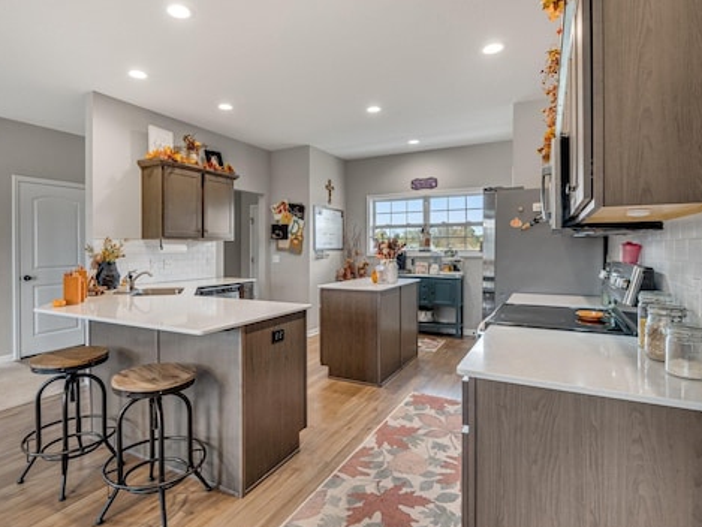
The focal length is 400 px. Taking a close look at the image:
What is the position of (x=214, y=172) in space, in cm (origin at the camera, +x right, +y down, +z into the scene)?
(-159, -105, 448)

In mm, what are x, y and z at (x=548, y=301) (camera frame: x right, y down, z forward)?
(1437, 271, 3119)

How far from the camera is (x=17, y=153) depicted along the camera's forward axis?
426cm

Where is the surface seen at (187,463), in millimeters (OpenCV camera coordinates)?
(-860, 1038, 2077)

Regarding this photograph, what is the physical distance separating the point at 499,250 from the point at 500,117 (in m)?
1.93

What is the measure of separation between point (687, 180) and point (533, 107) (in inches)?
140

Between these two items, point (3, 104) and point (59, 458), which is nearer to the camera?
point (59, 458)

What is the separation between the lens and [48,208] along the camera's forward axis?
14.9ft

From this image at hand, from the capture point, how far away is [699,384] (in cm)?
127

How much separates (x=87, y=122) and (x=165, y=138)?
0.77 m

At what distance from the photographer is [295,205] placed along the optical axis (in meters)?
5.68

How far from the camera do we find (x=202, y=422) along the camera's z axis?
2.21m

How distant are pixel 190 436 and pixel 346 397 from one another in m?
1.69

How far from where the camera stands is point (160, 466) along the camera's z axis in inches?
75.5

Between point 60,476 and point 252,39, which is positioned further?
point 252,39

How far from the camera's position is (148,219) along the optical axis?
3.94 meters

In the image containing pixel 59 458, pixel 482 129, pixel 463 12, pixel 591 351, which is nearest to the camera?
pixel 591 351

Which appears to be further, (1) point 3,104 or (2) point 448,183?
(2) point 448,183

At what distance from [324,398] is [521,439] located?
234 centimetres

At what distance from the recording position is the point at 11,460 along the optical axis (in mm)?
2329

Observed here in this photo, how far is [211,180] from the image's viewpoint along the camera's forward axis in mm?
4472

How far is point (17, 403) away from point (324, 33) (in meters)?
3.79

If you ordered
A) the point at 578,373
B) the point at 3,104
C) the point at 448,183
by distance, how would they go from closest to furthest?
the point at 578,373 < the point at 3,104 < the point at 448,183
